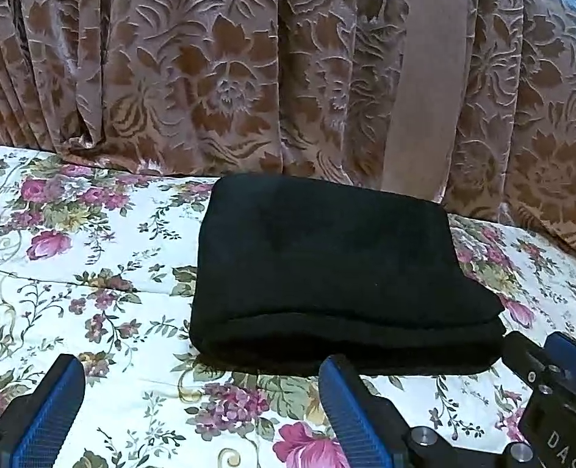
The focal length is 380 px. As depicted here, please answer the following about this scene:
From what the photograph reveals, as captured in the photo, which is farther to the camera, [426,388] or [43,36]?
[43,36]

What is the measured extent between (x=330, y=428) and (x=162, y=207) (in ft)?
1.136

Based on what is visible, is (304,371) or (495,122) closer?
(304,371)

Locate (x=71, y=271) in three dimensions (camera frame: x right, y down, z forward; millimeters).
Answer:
(-220, 37, 336)

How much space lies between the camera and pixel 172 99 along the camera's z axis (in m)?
0.499

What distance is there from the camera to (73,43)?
43.4 centimetres

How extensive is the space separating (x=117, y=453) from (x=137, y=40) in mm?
491

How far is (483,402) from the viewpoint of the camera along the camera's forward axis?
29.6 centimetres

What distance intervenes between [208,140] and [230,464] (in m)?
0.471

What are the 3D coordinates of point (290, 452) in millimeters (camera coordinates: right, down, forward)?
(9, 149, 229)

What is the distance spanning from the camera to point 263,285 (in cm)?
27.7

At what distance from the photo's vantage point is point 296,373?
289 mm

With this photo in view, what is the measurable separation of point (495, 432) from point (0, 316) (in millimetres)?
476

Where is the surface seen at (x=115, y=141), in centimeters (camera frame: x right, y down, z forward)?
(-28.0, -15.8, 55.9)

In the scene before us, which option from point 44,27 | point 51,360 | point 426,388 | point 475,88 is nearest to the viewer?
point 51,360

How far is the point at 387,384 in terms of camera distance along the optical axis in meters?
0.297

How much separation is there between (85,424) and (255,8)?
50.1cm

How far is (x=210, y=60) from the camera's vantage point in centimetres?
47.9

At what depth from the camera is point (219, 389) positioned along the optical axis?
0.261 m

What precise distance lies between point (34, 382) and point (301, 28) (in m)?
0.522

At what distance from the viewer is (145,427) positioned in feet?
0.724

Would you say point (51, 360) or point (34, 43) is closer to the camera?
point (51, 360)

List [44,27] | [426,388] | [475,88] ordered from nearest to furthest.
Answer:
1. [426,388]
2. [44,27]
3. [475,88]
